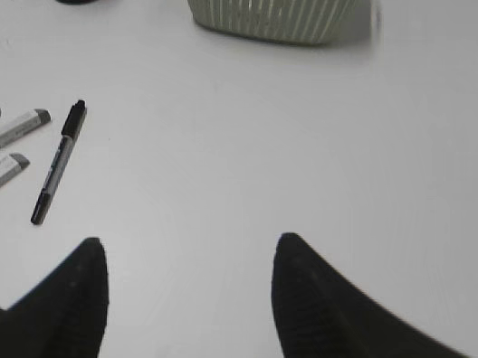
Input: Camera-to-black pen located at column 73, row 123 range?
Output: 42.7 centimeters
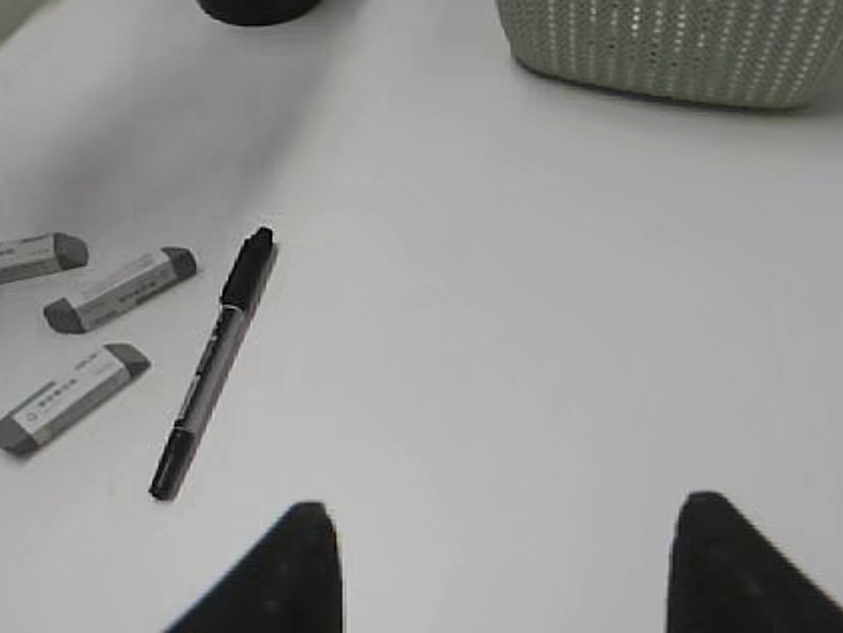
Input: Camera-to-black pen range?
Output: 42.3 centimeters
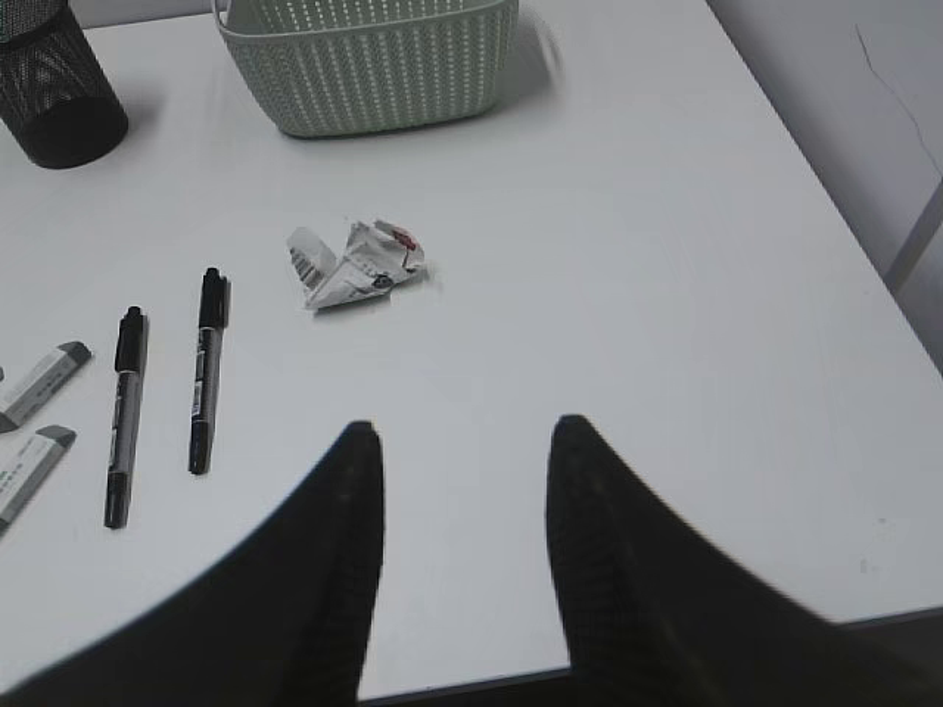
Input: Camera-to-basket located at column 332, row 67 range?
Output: 47.5 centimeters
